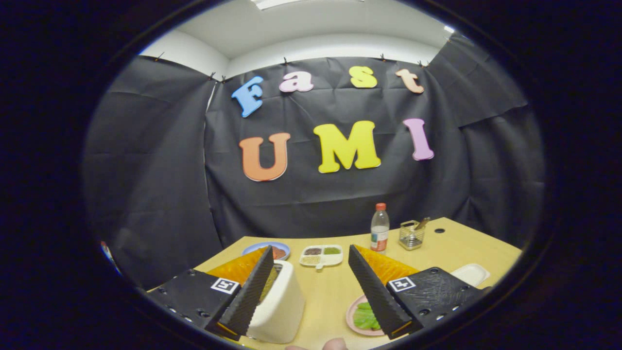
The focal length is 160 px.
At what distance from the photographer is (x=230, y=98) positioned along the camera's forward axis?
2.873 feet

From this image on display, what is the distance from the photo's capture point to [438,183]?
79.4 cm

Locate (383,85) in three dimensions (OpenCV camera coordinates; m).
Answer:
(0.487, -0.753, 0.851)

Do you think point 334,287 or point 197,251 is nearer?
point 334,287

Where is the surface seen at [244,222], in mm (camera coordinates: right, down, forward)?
(-440, 322, 862)

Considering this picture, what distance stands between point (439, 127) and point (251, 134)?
1274 mm

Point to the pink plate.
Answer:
[351,312]

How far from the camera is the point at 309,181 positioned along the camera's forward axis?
2.843 ft

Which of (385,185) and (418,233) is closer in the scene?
(418,233)

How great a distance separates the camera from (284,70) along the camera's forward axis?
0.88m

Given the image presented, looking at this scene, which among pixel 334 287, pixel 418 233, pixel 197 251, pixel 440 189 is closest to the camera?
pixel 334 287

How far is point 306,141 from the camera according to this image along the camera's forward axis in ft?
2.88

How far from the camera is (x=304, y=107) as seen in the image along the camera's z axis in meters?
0.88

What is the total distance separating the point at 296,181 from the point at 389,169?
1.793ft

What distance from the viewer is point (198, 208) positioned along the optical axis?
0.72 meters

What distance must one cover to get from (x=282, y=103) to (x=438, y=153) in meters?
1.10

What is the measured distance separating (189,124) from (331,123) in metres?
0.90

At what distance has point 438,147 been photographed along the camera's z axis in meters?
0.79
